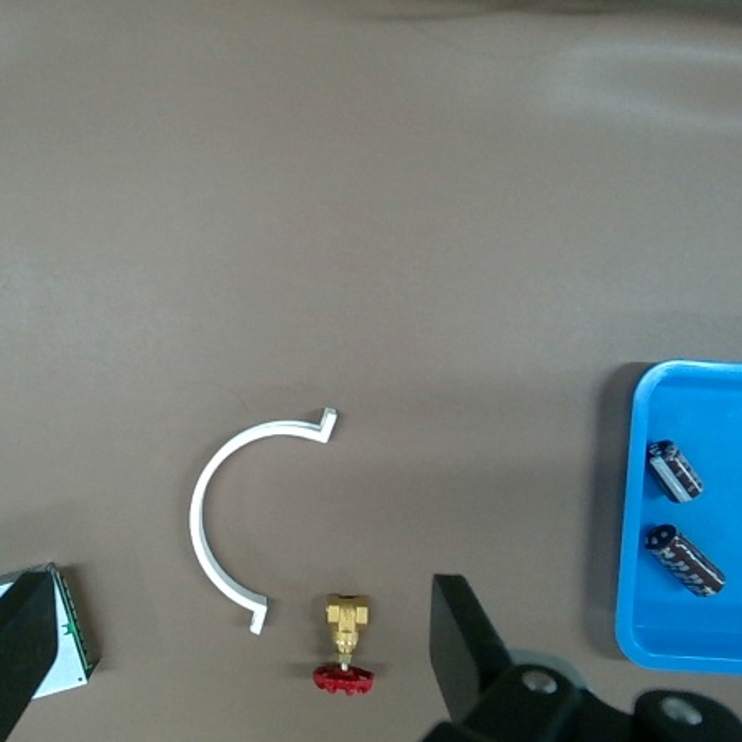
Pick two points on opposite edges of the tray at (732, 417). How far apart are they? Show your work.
Actual size ≈ 25.7 cm
Edge pixels: (708, 670), (727, 364)
Size in pixels = sqrt((727 - 708)^2 + (670 - 364)^2) = 307 px
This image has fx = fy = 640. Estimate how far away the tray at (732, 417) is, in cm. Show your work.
Distance = focal length * actual size / size in pixels = 640 * 25.7 / 307 = 53.6 cm
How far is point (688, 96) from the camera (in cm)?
55.5
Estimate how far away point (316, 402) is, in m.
0.555
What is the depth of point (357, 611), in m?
0.535
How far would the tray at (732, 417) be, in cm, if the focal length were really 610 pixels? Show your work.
Distance = focal length * actual size / size in pixels = 610 * 25.7 / 307 = 51.1 cm
